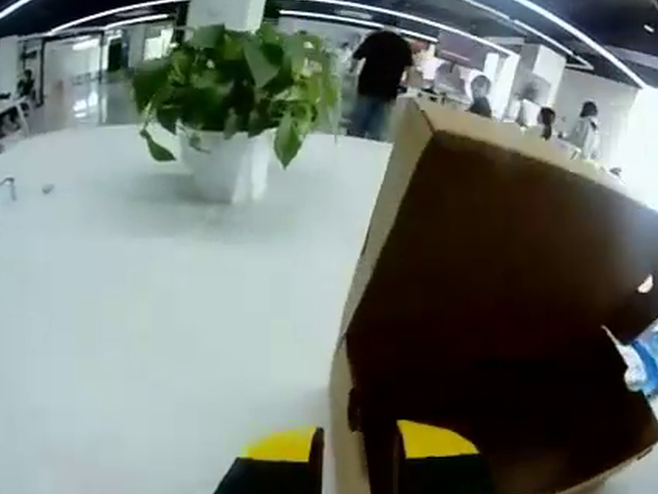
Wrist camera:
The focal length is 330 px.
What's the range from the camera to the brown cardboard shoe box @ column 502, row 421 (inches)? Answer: 9.8
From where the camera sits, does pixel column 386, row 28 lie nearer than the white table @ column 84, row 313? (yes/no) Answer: no
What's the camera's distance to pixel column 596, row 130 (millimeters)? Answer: 2521
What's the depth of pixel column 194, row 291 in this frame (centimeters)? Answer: 35.4
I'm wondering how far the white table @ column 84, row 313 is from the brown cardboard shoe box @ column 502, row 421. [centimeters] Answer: 46.3
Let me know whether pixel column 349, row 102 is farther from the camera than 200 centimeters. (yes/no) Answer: yes
